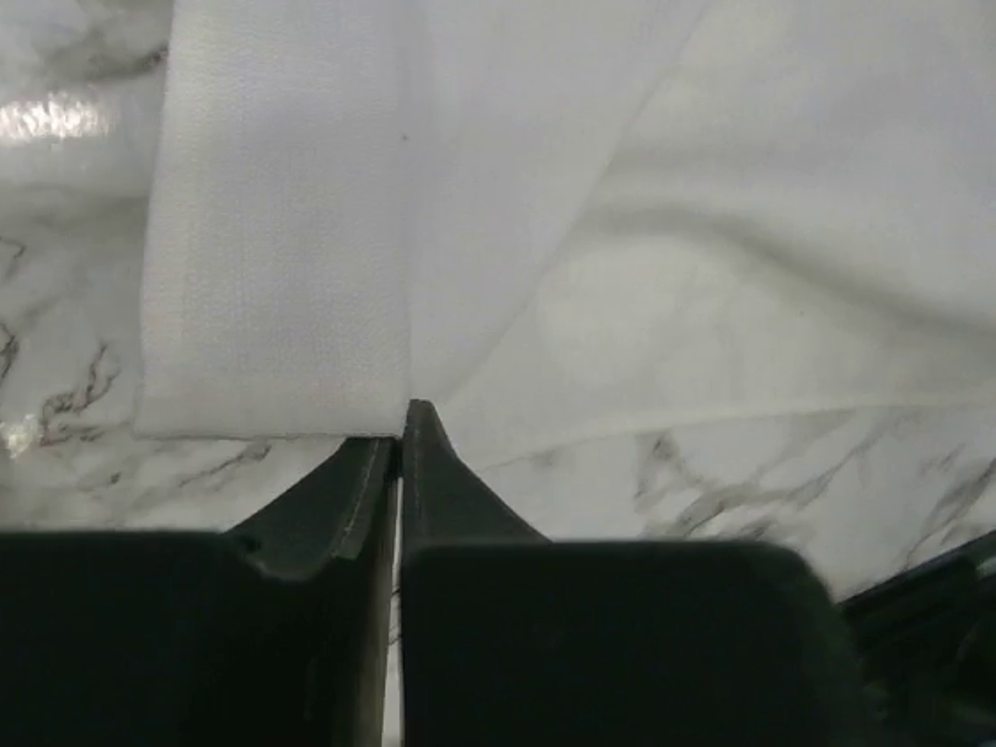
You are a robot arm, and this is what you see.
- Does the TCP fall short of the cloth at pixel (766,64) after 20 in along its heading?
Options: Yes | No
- No
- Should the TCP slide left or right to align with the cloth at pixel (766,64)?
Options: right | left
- right
